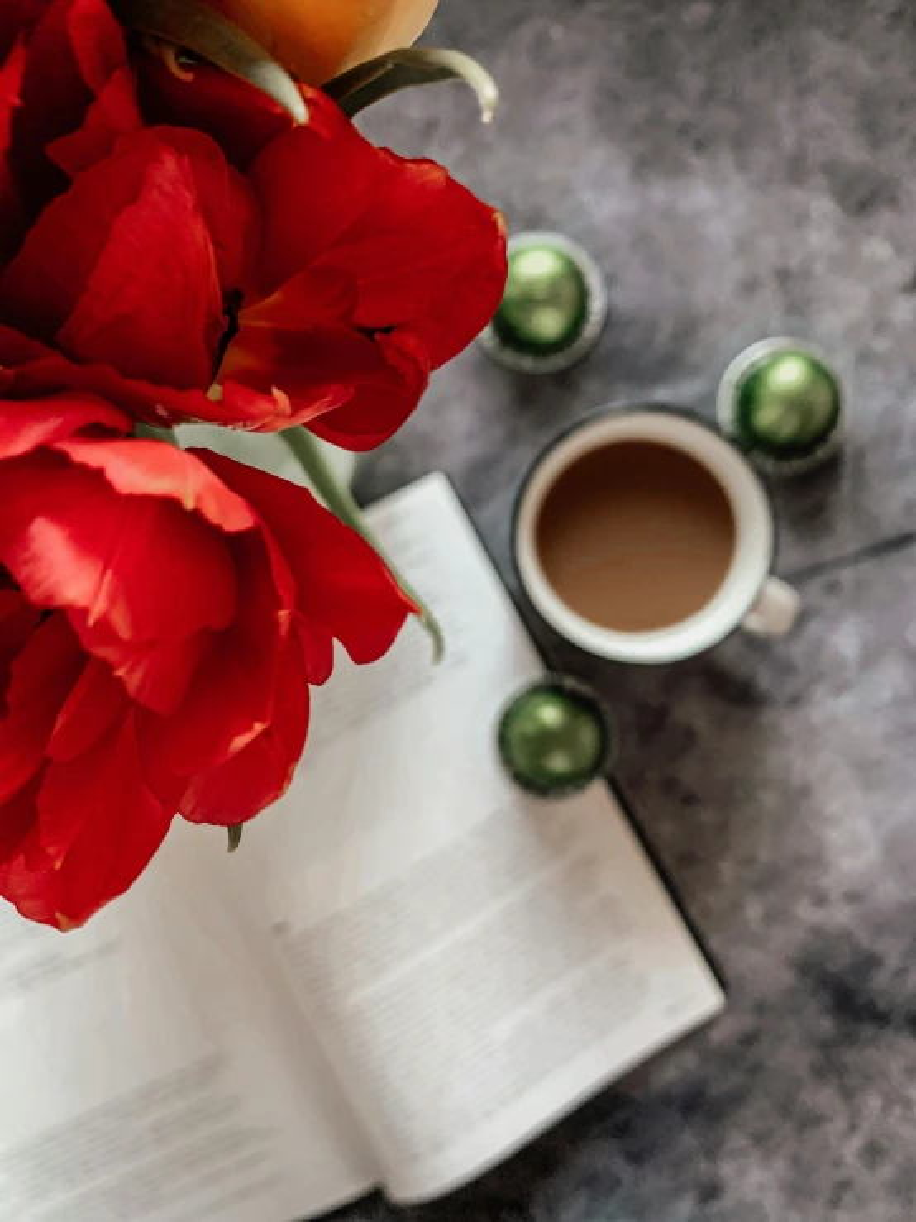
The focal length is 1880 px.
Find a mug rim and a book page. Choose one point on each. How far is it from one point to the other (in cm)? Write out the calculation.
Mug rim: pixel (620, 635), depth ~ 58.2 cm
Book page: pixel (460, 893), depth ~ 60.8 cm
Gap across the image ~ 9.8 cm
Depth gap = 60.8 - 58.2 = 2.6 cm
Total distance = sqrt(gap across the image**2 + depth gap**2) = sqrt(9.8**2 + 2.6**2) = 10.1 cm
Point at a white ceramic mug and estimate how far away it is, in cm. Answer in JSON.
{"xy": [739, 579], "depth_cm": 58.8}
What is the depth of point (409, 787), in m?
0.607
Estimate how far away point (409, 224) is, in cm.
39.1
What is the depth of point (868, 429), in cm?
62.6
